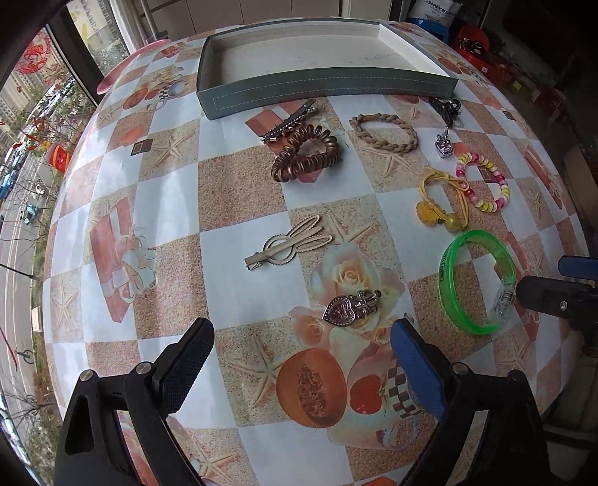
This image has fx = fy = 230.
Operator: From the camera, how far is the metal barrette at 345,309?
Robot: About 5.1 inches from the camera.
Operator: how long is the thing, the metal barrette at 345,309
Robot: I'd guess 1.3 inches.
